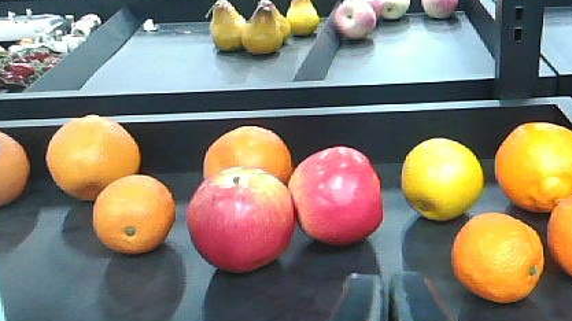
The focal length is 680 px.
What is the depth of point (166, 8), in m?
1.500
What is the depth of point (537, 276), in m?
0.560
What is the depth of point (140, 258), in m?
0.659
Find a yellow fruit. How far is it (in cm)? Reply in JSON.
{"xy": [443, 177], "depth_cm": 66.6}
